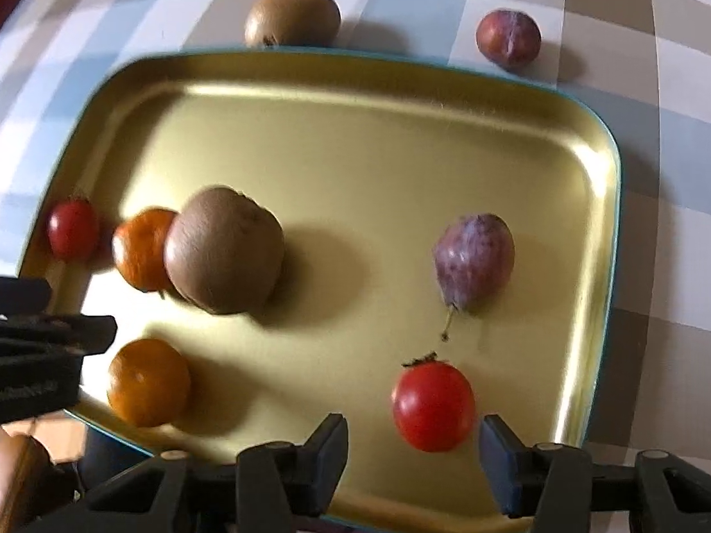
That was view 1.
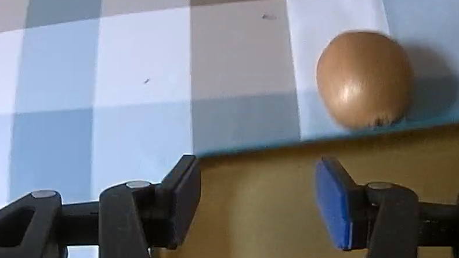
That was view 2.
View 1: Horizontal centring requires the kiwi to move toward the right.
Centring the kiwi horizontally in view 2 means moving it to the left.
